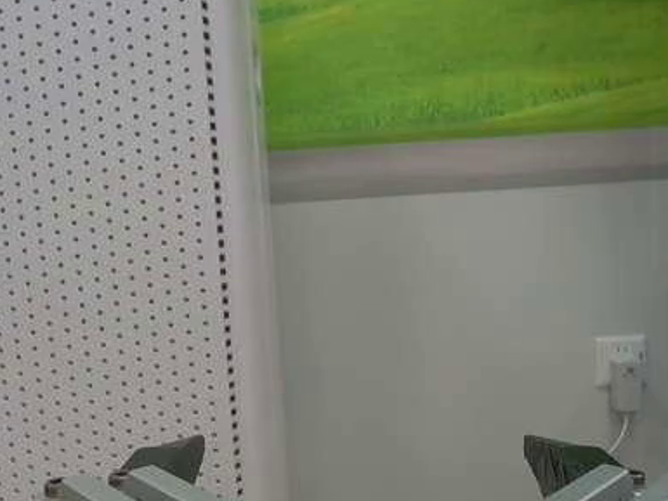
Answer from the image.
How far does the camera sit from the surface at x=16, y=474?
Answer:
0.654 meters.
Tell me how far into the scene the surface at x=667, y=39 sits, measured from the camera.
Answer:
1.098 meters.
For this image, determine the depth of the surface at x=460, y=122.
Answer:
1.106 meters.
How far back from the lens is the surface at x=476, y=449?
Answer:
1.145 meters.
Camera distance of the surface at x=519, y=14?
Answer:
1.096 meters.
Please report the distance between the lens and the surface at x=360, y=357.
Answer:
1.134 meters.
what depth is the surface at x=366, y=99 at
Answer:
1.104 meters.
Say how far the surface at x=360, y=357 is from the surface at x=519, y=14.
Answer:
0.605 meters.
